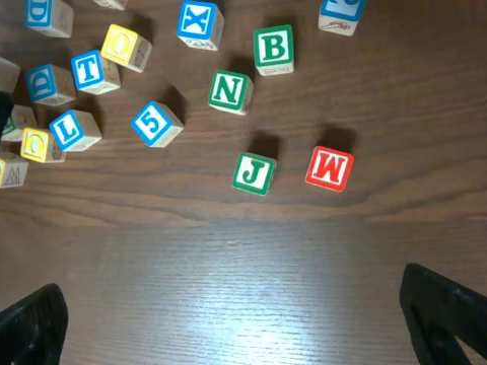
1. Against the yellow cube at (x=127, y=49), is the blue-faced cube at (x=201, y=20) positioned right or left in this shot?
right
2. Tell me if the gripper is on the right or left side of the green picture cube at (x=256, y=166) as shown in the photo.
left
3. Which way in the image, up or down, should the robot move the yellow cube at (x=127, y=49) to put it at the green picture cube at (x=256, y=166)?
down
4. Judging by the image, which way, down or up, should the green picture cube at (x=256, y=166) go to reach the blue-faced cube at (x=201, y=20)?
up
